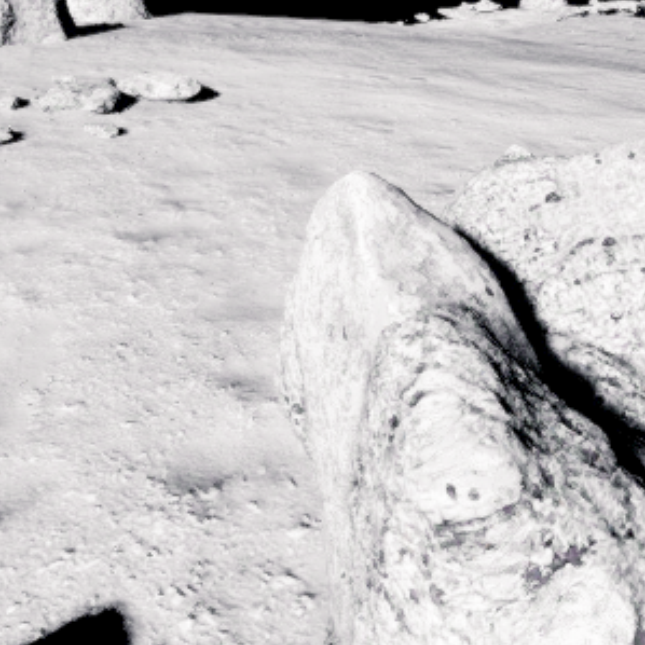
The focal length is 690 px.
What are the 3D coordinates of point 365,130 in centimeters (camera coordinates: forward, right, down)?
(1235, 77, -351)

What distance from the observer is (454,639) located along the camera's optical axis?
2438 millimetres

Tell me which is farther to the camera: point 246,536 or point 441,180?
point 441,180

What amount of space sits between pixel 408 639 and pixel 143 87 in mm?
13495

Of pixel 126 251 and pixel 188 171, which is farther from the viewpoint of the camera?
pixel 188 171

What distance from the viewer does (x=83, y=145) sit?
11.6 meters

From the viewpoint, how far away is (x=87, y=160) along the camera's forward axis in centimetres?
1094

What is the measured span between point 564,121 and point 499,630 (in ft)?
40.6

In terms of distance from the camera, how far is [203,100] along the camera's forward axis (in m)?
14.2

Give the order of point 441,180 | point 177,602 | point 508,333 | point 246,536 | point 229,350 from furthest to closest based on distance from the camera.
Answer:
1. point 441,180
2. point 229,350
3. point 246,536
4. point 177,602
5. point 508,333

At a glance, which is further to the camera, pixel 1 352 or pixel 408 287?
pixel 1 352

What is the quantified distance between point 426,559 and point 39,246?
7160mm

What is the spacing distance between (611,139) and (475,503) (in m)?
11.3

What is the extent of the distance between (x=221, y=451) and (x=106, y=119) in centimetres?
965

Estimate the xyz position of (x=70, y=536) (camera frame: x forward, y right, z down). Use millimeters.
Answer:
(4725, -1709, 1426)

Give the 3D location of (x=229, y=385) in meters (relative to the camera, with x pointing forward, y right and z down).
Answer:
(6.04, -0.81, 0.53)

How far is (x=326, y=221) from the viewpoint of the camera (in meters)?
3.36

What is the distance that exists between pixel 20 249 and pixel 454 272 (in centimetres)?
667

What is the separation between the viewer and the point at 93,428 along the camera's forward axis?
5604 mm

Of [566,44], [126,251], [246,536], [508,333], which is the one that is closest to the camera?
[508,333]

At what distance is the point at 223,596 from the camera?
14.3 ft

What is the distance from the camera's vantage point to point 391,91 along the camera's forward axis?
597 inches

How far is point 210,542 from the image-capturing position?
15.3 ft
